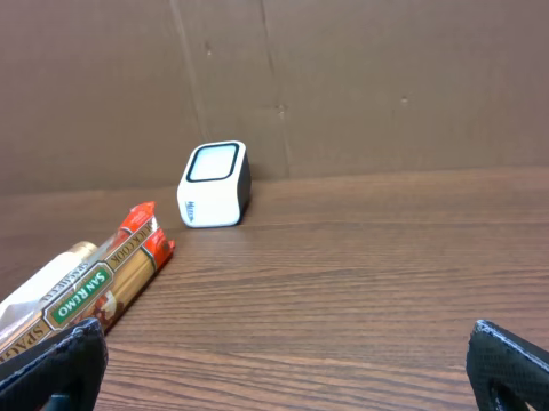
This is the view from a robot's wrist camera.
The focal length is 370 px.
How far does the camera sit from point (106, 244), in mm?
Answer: Around 415 mm.
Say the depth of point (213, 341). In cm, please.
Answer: 34 cm, roughly.
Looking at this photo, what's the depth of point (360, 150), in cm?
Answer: About 60 cm.
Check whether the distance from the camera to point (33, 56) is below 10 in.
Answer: no
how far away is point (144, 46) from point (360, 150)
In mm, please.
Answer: About 398 mm, straight-line.
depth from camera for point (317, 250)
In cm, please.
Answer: 44 cm from the camera.
